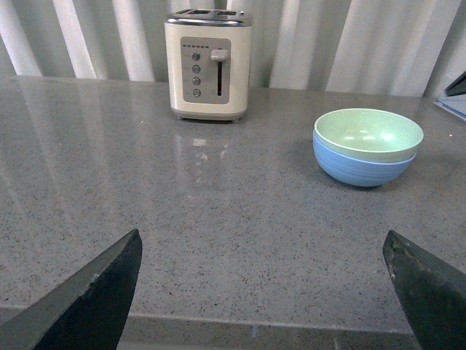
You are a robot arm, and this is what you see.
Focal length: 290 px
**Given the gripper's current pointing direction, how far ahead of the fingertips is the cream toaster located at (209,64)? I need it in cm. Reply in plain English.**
To be level with the cream toaster located at (209,64), the gripper must still advance 44.1 cm.

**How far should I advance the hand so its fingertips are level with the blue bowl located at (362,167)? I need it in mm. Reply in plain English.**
The approach depth from the fingertips to the blue bowl located at (362,167) is about 229 mm.

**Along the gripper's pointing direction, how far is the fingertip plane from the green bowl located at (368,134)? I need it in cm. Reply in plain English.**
Depth-wise, along the approach, the green bowl located at (368,134) lies in front of the fingers by 33.9 cm.

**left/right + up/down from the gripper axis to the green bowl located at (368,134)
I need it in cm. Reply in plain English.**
The alignment correction needed for the green bowl located at (368,134) in the gripper's own frame is 19.8 cm to the right and 9.2 cm down.

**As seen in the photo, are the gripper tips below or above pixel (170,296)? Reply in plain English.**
The gripper tips appear above pixel (170,296) in the photo.

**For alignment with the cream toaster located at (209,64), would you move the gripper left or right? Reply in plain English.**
The side of the gripper that the cream toaster located at (209,64) is on is the left.

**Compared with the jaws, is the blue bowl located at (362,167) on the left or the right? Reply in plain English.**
With respect to the fingers, the blue bowl located at (362,167) is located on the right.

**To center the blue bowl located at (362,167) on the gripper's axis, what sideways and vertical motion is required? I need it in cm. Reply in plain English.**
To line the gripper up with the blue bowl located at (362,167) in its own frame, it should move 14.6 cm to the right and 9.1 cm down.

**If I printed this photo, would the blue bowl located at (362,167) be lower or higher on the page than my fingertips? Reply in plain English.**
In the photo, the blue bowl located at (362,167) appears higher than the fingertips.

